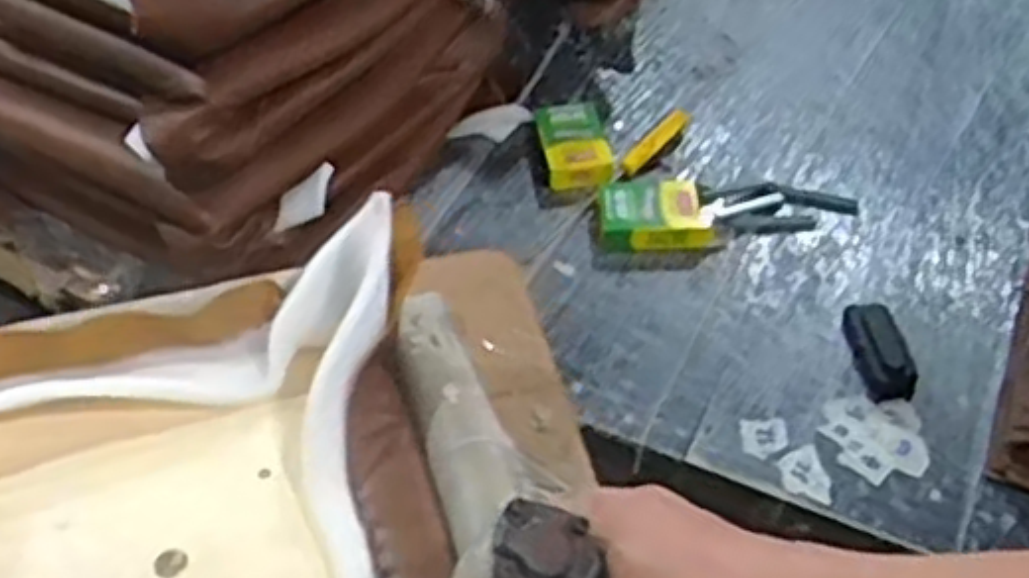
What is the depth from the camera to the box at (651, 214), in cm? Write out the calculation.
Opposite edges: (597, 223), (712, 217)
True span parallel to the image plane ~ 13.0 cm
Apparent span = sqrt((712 - 597)**2 + (223 - 217)**2) = 115 px
Focal length ~ 1190 px
Depth = focal length * true span / apparent span = 1190 * 13.0 / 115 = 134.5 cm
